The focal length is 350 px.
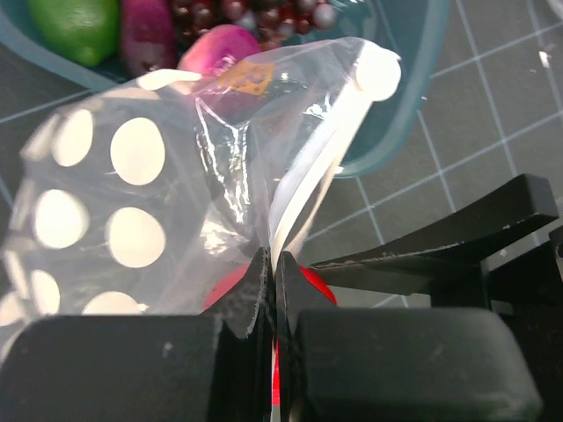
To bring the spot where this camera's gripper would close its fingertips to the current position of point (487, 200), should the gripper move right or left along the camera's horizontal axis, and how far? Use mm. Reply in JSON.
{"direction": "right", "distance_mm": 95}

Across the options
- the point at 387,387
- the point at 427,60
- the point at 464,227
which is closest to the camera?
the point at 387,387

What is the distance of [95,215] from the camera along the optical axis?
0.220 m

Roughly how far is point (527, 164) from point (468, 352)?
51.7cm

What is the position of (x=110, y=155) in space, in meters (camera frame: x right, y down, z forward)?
(-0.107, -0.036, 0.213)

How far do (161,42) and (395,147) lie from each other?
212 millimetres

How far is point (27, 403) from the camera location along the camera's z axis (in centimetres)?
2.9

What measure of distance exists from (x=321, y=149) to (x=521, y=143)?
0.428m

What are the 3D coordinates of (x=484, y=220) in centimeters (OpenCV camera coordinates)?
(8.9, 0.3, 15.1)

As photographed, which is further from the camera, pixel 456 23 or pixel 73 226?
pixel 456 23

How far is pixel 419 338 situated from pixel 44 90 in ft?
1.223

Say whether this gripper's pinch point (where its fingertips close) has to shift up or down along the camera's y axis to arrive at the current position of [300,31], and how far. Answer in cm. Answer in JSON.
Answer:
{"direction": "up", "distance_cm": 17.8}

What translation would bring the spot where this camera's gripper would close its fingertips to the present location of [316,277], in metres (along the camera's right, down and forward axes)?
(0.022, 0.017, 0.041)

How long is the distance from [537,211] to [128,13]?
0.302 metres

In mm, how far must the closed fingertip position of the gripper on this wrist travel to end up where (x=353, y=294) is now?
263

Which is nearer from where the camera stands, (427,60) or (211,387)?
(211,387)

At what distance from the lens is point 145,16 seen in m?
0.269

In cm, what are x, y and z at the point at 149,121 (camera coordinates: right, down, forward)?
(-8.0, -5.5, 20.7)

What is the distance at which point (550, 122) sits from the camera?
1.481 ft

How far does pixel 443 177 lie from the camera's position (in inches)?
16.26

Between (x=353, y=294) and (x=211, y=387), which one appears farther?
(x=353, y=294)

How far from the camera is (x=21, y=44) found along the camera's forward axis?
0.774 feet

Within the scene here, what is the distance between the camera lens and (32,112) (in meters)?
0.303

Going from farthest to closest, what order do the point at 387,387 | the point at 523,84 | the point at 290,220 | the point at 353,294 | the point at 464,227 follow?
1. the point at 523,84
2. the point at 353,294
3. the point at 464,227
4. the point at 290,220
5. the point at 387,387

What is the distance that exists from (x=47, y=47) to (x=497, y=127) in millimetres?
483

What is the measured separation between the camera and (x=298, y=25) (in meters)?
0.295

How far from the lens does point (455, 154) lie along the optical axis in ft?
1.364
